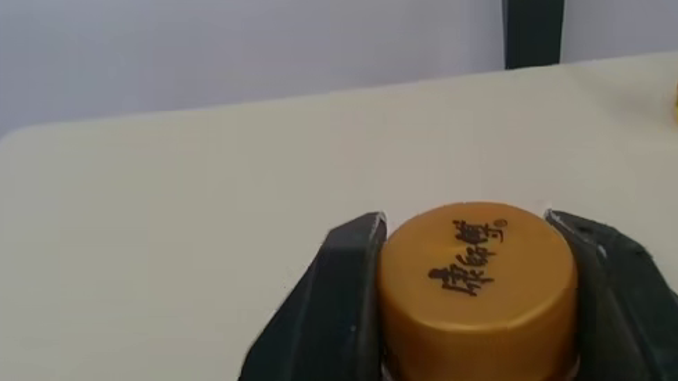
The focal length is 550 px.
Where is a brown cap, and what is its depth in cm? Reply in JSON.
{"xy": [477, 308], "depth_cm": 7.3}
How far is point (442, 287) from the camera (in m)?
0.077
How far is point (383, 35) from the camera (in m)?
0.649
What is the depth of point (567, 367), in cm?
7.7
